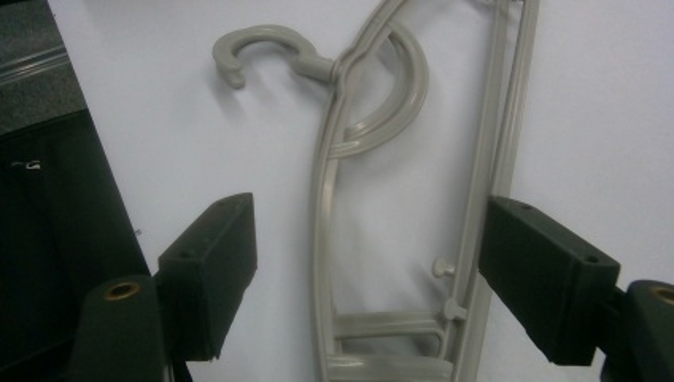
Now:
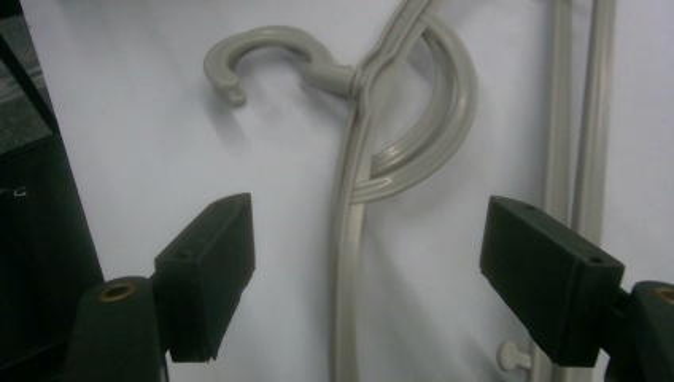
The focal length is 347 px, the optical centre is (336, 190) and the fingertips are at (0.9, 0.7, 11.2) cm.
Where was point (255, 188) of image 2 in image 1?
[250, 155]
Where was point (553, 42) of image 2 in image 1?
[491, 47]
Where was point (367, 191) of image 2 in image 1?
[341, 150]
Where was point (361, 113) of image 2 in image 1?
[338, 96]
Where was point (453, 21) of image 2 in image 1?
[415, 27]
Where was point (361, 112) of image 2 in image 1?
[338, 95]
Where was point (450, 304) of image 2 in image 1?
[400, 238]
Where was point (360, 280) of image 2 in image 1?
[332, 221]
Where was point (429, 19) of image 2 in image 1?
[395, 25]
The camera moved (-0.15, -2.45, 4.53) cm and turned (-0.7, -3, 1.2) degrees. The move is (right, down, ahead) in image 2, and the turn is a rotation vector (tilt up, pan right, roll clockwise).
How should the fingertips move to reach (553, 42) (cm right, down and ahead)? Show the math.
In image 1: (491, 47)
Lens distortion: small
Corrected for the turn = (491, 47) rotated by (0.7, 3, -1.2) degrees = (511, 35)
Disparity in x = 511 − 553 = -42 px
Pixels from centre = 511 − 336 = 175 px
Depth = (focal length × move right − pixels from centre × move ahead) / disparity = (347 × (-0.15) − 175 × 4.53) / (-42) = (-52.05 − 792.75) / (-42) = -844.8 / (-42) = 20.1 cm
Right of the camera ≈ 12.8 cm
Down from the camera ≈ -8.7 cm
From the fingertips = (right, down, depth) − fingertips = (12.8, -8.7, 20.1) − (0.9, 0.7, 11.2) = (11.9, -9.4, 8.9) cm
If I closed now, would that point be between the fingertips? no
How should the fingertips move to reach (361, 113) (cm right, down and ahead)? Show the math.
In image 1: (338, 96)
Lens distortion: small
Corrected for the turn = (338, 96) rotated by (0.7, 3, -1.2) degrees = (354, 91)
Disparity in y = 91 − 113 = -22 px
Pixels from centre = 91 − 190 = -99 px
Depth = (focal length × move down − pixels from centre × move ahead) / disparity = (347 × (-2.45) − (-99) × 4.53) / (-22) = (-850.15 − (-448.47)) / (-22) = -401.68 / (-22) = 18.3 cm
Right of the camera = (x − centre x) × depth / focal length = (361 − 336) × 18.3 / 347 = 1.3 cm
Down from the camera = (y − centre y) × depth / focal length = (113 − 190) × 18.3 / 347 = -4.1 cm
From the fingertips = (right, down, depth) − fingertips = (1.3, -4.1, 18.3) − (0.9, 0.7, 11.2) = (0.4, -4.8, 7.1) cm
If I closed now, would that point be between the fingertips? no
